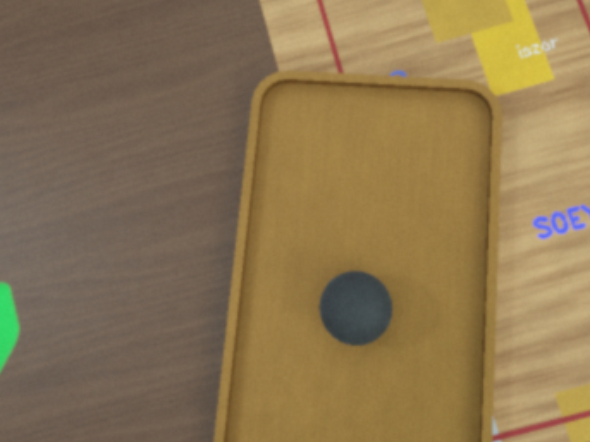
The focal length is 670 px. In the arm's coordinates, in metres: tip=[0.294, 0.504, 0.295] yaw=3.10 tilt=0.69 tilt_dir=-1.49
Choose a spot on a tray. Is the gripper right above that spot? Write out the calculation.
Tray: at (396, 221)
Spot straight below the gripper: (358, 302)
Error right in the image ≈ 0.021 m
Error up in the image ≈ 0.047 m
Image right, in the arm's axes = (cos(yaw), sin(yaw)) = (cos(3.10), sin(3.10)) = (-0.999, 0.042)
Image up, in the arm's axes = (-sin(yaw), cos(yaw)) = (-0.042, -0.999)
Move = error right × image right + error up × image up = 0.021 × (-0.999, 0.042) + 0.047 × (-0.042, -0.999) = (-0.023, -0.046) m
Goal = tip + move = (0.294, 0.504) + (-0.023, -0.046) = (0.271, 0.458) m
Distance to move = √((-0.023)² + (-0.046)²) = 0.051 m
Lined up (within 0.02 m)? 0.051 ≥ 0.02, so no
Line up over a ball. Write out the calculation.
Ball: at (355, 308)
Spot straight below the gripper: (358, 302)
Error right in the image ≈ -0.002 m
Error up in the image ≈ -0.003 m
Image right, in the arm's axes = (cos(yaw), sin(yaw)) = (cos(3.10), sin(3.10)) = (-0.999, 0.042)
Image up, in the arm's axes = (-sin(yaw), cos(yaw)) = (-0.042, -0.999)
Move = error right × image right + error up × image up = -0.002 × (-0.999, 0.042) + (-0.003) × (-0.042, -0.999) = (0.002, 0.003) m
Goal = tip + move = (0.294, 0.504) + (0.002, 0.003) = (0.296, 0.507) m
Distance to move = √(0.002² + 0.003²) = 0.004 m
Lined up before the move (within 0.02 m)? 0.004 < 0.02, so yes
